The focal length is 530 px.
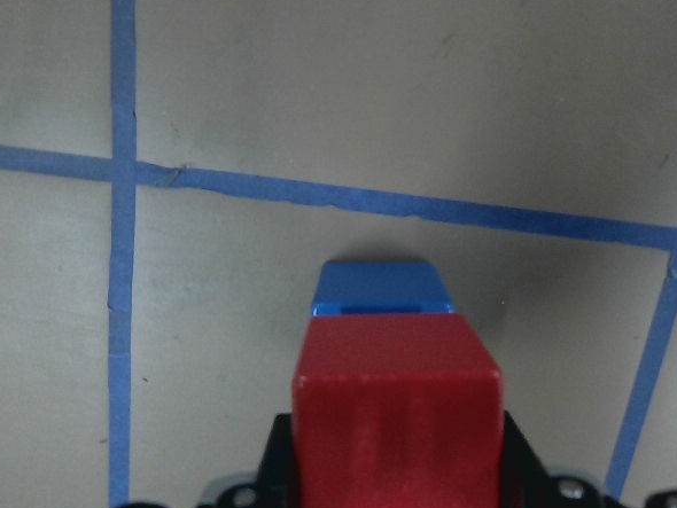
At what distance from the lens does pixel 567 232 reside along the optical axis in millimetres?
223

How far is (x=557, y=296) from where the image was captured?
0.23m

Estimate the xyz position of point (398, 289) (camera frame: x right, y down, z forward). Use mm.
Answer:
(22, 13, 197)

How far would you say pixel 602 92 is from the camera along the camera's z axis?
0.680 ft

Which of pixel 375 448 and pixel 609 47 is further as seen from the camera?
pixel 609 47

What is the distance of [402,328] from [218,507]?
0.07 m

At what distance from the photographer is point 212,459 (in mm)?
260

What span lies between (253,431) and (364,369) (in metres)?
0.14

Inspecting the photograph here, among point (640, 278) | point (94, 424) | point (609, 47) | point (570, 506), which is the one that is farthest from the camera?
point (94, 424)

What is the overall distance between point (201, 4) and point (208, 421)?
0.18 metres

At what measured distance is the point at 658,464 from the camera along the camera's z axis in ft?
0.82

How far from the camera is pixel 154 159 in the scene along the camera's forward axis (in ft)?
0.73

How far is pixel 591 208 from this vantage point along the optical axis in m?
0.22

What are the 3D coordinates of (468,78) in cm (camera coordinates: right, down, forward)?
(5.1, -6.9, 20.8)

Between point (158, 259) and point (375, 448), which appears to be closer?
point (375, 448)

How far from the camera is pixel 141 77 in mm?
213

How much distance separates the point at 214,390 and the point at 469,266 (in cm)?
13.0

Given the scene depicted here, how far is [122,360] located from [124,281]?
39mm

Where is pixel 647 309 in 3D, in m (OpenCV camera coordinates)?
(0.135, 0.024, 0.231)

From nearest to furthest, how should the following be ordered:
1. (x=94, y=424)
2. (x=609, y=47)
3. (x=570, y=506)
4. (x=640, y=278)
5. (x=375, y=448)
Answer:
(x=570, y=506), (x=375, y=448), (x=609, y=47), (x=640, y=278), (x=94, y=424)

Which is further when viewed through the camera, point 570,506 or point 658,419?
point 658,419

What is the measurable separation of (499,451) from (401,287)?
0.257ft

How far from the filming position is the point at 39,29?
210 millimetres
